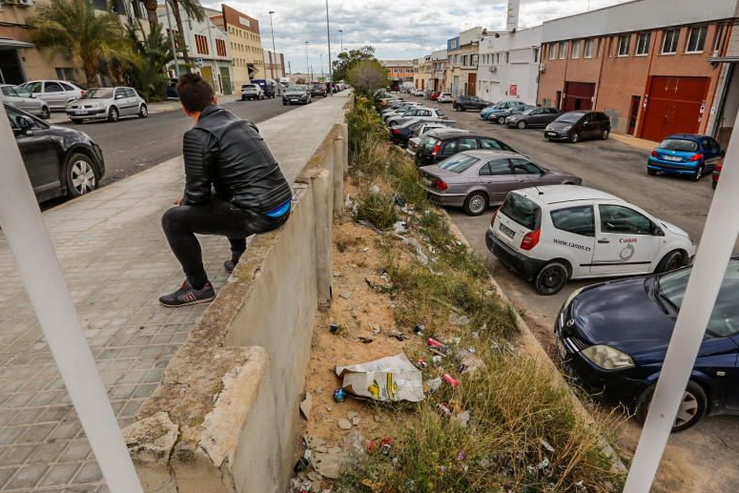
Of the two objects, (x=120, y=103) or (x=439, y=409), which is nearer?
(x=439, y=409)

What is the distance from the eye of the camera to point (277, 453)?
2540mm

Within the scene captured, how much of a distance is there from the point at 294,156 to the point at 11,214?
10004 millimetres

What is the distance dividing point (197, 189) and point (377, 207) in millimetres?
5421

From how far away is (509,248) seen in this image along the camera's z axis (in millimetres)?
7807

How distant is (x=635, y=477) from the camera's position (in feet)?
3.09

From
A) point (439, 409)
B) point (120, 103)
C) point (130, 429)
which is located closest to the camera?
point (130, 429)

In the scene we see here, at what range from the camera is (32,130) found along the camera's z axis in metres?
7.16

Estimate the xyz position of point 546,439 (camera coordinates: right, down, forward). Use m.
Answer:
(1.50, 1.63, 3.86)

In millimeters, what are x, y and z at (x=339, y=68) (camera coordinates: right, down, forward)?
(-3038, -19158, 51970)

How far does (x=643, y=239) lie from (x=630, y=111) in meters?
24.5

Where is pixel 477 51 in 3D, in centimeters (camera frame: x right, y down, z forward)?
(1346, -2417, 5854)

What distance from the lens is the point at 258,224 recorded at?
3626mm

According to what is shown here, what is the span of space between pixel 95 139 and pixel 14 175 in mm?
18447

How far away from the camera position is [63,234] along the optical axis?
237 inches

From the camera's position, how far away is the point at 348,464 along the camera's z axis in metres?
3.37

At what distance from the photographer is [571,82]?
34.6 meters

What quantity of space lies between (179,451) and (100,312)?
2917 millimetres

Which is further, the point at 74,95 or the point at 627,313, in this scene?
the point at 74,95

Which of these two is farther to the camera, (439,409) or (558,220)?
(558,220)

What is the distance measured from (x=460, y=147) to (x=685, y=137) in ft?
28.2

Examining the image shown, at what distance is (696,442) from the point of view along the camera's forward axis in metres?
4.43

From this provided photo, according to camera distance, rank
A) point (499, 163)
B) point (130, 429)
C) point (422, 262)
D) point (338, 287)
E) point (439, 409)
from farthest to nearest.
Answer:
1. point (499, 163)
2. point (422, 262)
3. point (338, 287)
4. point (439, 409)
5. point (130, 429)
